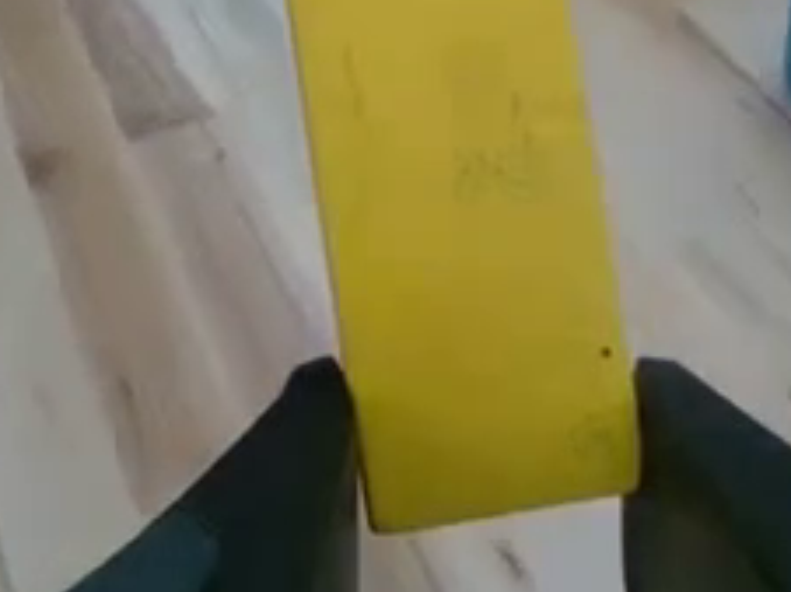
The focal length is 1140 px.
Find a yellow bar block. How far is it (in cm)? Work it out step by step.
Pixel: (453, 152)
Edges: (306, 115), (579, 71)
Size in the image = √((579 − 306)² + (115 − 71)²) = 277 px
True size ≈ 2.5 cm
Distance = focal length × true size ÷ size in the image = 1140 × 2.5 ÷ 277 = 10.3 cm
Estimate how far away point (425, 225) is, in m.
0.102
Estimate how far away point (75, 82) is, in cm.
51.3
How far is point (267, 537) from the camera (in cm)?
7.1
